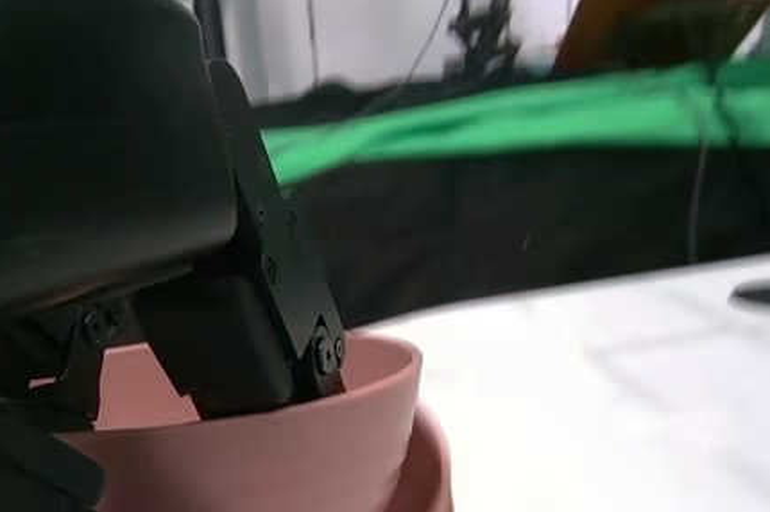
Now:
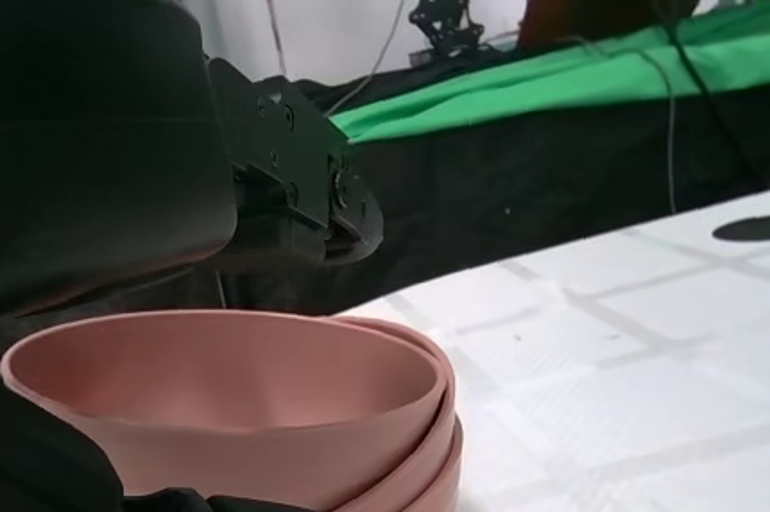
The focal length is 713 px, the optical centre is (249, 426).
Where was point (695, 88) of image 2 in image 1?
[726, 141]
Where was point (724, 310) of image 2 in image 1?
[733, 383]
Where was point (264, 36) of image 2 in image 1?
[299, 29]
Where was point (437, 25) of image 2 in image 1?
[476, 34]
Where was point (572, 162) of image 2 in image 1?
[595, 199]
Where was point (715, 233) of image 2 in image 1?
[732, 294]
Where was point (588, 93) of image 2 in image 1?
[619, 132]
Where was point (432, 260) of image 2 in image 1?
[443, 283]
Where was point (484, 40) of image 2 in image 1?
[520, 55]
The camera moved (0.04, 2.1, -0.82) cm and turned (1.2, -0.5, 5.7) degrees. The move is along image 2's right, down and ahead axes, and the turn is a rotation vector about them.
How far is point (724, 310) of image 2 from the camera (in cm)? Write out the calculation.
Same point in image 1: (733, 383)
Lens distortion: small
Without the rotation = (733, 383) rotated by (-1.2, 0.5, -5.7) degrees = (735, 349)
Disparity in y = 349 − 310 = 39 px
Pixels from centre = 349 − 426 = -77 px
Depth = (focal length × move down − pixels from centre × move ahead) / disparity = (713 × 2.1 − (-77) × (-0.82)) / 39 = (1497.3 − 63.14) / 39 = 1434.16 / 39 = 36.8 cm
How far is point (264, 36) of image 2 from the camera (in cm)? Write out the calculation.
Same point in image 1: (299, 29)
Lens distortion: small
Without the rotation = (299, 29) rotated by (-1.2, 0.5, -5.7) degrees = (266, 45)
Disparity in y = 45 − 36 = 9 px, too small to triangulate
Depth by eye ≈ 163.1 cm
